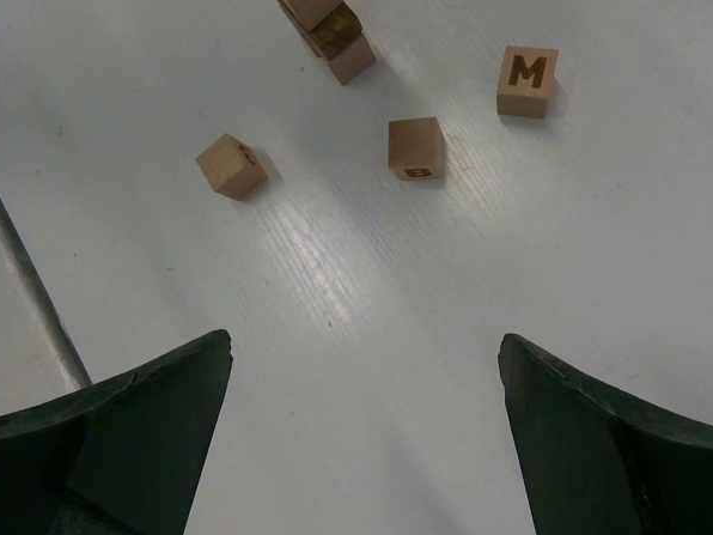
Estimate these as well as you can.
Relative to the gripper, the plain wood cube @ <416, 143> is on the right.
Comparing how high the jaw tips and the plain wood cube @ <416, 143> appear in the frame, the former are lower.
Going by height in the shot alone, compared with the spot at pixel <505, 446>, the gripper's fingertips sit higher.
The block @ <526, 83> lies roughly 20.0cm from the fingertips.
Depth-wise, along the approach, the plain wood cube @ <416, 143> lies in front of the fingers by 16.6cm.
